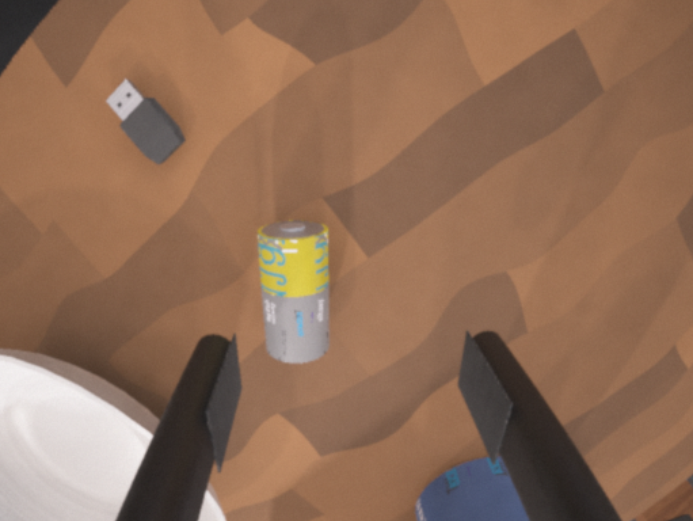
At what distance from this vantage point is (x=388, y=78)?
155mm

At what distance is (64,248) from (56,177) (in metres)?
0.033

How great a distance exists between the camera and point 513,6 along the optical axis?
0.146 metres

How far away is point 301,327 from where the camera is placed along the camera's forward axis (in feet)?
0.522

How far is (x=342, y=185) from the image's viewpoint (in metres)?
0.168

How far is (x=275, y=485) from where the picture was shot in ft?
0.729

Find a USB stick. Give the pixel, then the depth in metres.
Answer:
(145, 122), 0.146 metres

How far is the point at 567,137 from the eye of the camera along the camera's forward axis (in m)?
0.165

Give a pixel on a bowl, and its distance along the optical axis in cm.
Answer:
(49, 453), 20.7 cm

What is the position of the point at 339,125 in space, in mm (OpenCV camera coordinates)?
(-2, -51, 160)

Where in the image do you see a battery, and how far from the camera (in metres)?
(294, 289), 0.154 metres

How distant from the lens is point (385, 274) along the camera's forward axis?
0.182 metres

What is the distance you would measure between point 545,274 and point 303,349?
114mm

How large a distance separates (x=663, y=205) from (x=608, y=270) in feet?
0.150

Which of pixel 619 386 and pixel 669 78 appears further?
pixel 619 386

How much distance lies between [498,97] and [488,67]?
1.2cm

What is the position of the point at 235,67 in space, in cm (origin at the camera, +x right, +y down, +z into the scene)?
(-4.1, -7.3, 15.0)

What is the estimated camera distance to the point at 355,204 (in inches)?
6.72
